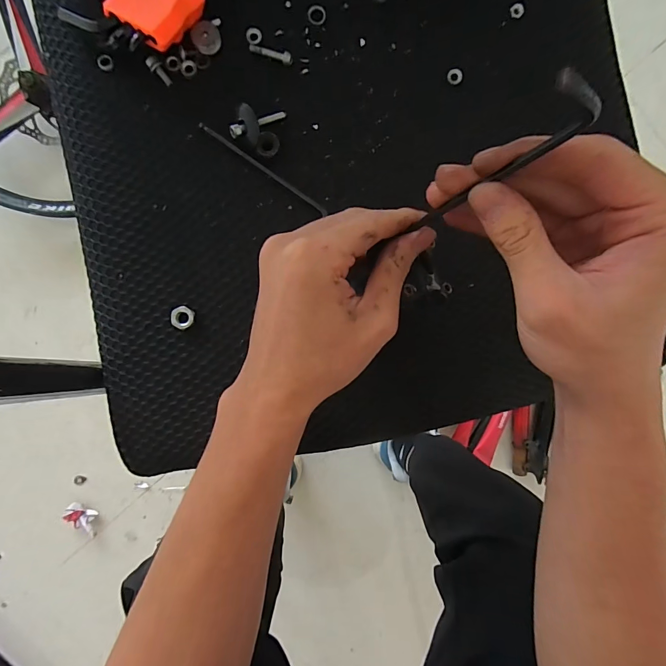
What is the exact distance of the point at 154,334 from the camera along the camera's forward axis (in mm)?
285

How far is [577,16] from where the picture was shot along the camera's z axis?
304 mm

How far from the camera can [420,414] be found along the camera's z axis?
313 mm

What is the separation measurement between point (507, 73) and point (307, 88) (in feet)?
0.530

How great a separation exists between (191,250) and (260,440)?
17.1 cm

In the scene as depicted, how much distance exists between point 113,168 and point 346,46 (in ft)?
0.673

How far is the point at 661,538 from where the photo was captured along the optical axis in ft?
0.605

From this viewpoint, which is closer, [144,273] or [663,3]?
[144,273]

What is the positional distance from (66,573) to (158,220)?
2.749 feet

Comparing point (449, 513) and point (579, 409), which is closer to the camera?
point (579, 409)

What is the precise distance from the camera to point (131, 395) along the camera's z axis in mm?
286

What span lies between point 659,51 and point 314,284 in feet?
3.363

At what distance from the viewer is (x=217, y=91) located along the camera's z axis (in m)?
0.285

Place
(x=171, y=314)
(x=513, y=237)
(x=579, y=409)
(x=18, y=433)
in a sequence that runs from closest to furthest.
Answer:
(x=513, y=237) → (x=579, y=409) → (x=171, y=314) → (x=18, y=433)

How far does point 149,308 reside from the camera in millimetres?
284

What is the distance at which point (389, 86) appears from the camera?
0.969 ft

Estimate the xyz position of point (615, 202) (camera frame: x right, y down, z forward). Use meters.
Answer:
(0.113, -0.052, 0.147)

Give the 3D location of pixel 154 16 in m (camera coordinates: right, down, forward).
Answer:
(-0.122, -0.216, 0.253)

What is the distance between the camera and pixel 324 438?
0.301m

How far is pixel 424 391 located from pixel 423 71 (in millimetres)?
260

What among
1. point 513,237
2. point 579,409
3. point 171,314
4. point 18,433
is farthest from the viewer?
point 18,433

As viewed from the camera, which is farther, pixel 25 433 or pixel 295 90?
pixel 25 433

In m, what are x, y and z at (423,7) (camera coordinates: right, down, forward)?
(0.072, -0.258, 0.294)
